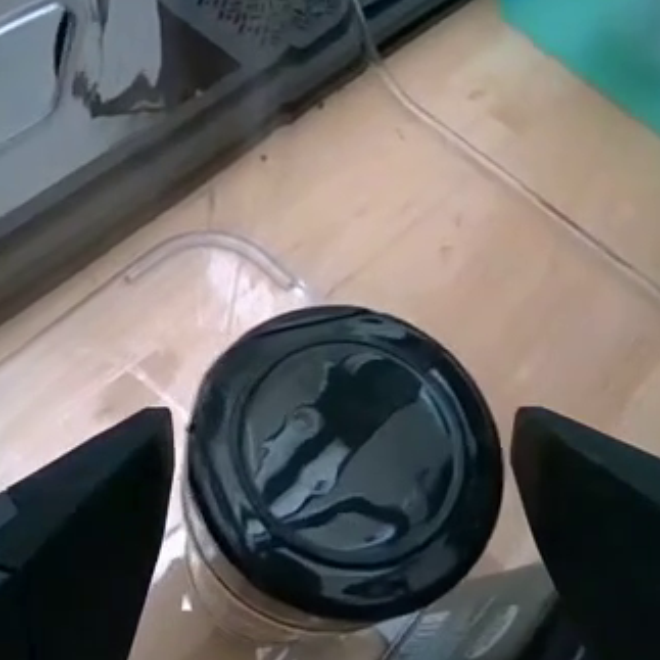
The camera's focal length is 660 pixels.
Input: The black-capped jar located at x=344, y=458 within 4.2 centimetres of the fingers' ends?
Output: yes
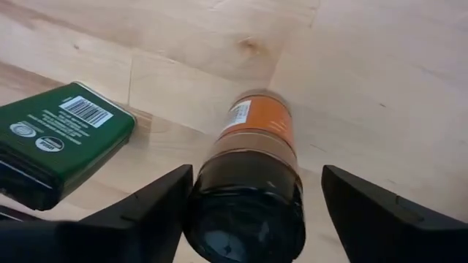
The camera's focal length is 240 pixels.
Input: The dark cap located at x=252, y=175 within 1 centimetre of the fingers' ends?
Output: no
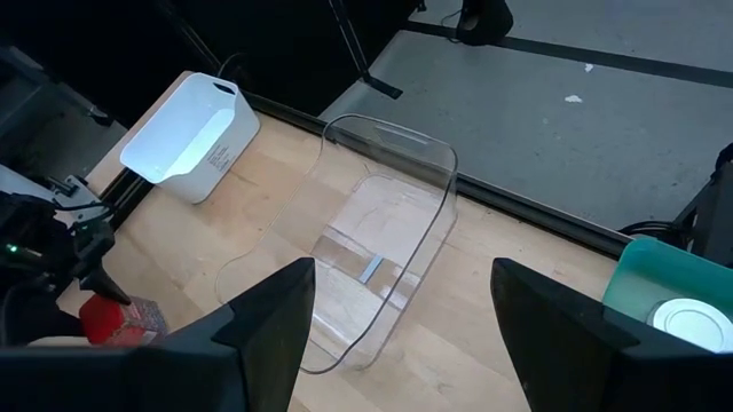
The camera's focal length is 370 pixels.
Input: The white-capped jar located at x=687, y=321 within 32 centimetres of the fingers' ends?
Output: yes
